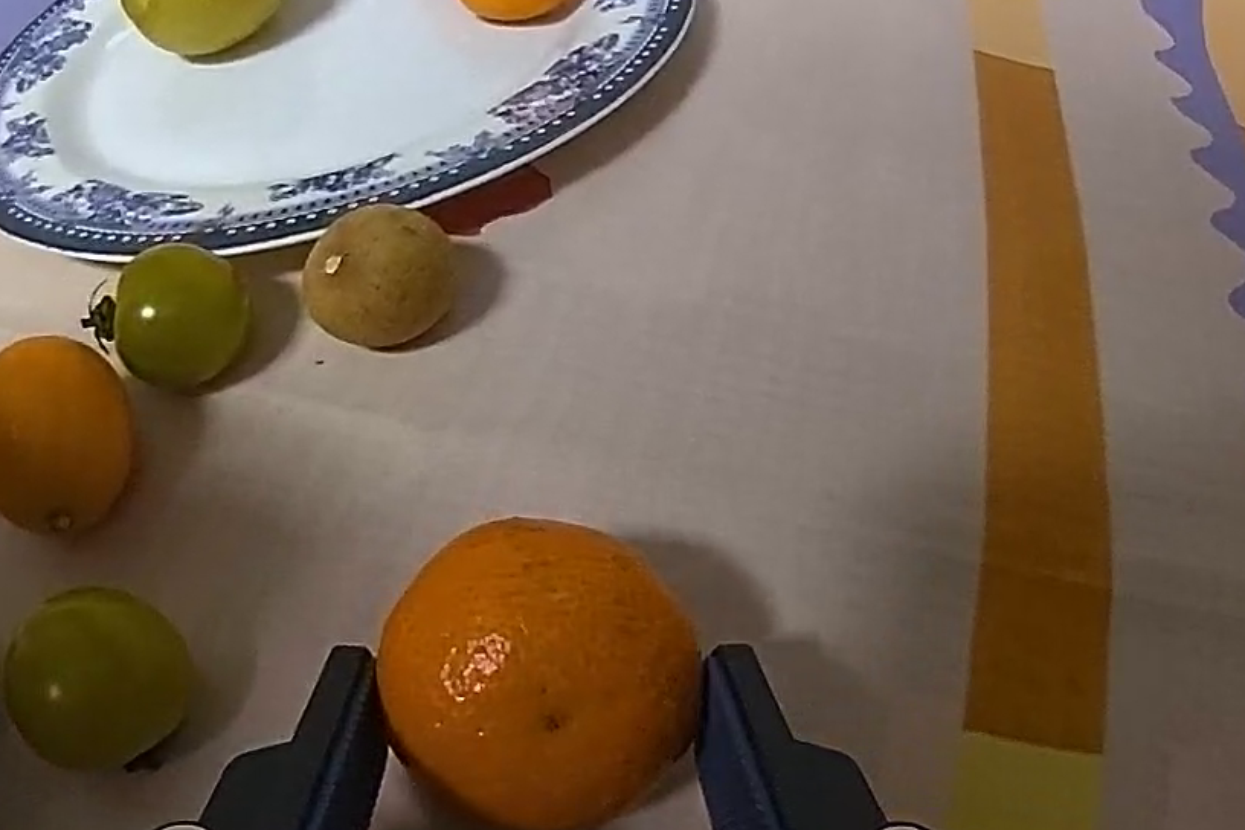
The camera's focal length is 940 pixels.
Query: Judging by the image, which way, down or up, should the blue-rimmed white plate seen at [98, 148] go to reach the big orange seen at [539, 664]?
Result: down
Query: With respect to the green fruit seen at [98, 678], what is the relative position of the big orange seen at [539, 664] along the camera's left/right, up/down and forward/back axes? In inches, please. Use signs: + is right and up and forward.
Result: (2.4, 0.4, -0.6)
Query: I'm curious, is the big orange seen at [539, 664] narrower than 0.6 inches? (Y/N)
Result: N
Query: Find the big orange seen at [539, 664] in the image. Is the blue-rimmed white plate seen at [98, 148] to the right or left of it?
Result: left
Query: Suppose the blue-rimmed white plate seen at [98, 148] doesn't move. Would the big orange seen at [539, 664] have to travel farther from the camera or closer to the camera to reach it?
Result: farther
